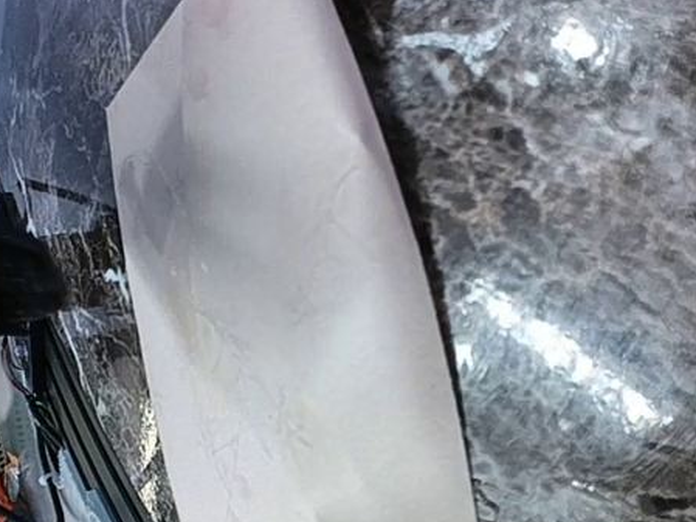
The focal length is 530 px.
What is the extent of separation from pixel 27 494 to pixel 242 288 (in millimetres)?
664

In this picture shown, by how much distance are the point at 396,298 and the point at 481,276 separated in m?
0.01

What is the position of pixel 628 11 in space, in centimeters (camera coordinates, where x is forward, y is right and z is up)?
(4.8, 3.1, 2.7)

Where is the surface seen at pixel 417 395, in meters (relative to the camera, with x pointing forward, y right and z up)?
(0.073, 0.010, -0.019)

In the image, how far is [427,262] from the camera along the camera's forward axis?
7.2cm

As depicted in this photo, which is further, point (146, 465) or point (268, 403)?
point (146, 465)

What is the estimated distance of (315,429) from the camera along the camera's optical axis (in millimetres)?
90

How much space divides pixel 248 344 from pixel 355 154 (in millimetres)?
47

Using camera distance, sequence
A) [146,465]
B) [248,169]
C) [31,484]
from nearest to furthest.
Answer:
[248,169], [146,465], [31,484]

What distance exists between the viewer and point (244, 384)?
106mm

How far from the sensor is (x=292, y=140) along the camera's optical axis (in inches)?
3.20

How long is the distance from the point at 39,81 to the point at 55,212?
3.36 inches

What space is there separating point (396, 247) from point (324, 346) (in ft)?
0.07

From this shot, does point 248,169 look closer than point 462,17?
No

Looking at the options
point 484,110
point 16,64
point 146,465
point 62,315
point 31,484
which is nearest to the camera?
point 484,110

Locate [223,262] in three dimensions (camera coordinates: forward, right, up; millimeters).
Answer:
(103, -24, 0)

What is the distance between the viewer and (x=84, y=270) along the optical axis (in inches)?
7.71

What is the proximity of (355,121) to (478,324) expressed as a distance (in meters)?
0.03

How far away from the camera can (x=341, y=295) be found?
0.260 feet

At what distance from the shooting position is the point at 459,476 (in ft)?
0.23

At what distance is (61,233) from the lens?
221mm

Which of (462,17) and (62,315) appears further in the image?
(62,315)

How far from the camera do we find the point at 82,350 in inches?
8.32
